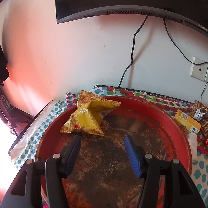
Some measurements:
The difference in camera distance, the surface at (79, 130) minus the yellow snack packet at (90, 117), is three centimetres.
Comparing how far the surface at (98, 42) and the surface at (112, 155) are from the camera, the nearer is the surface at (112, 155).
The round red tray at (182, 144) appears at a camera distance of fifteen centimetres.
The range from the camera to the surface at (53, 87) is fifty-eight centimetres.
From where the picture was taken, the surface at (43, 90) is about sixty-five centimetres away.
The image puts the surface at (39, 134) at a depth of forty-one centimetres.
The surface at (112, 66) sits thirty-nine centimetres from the camera.
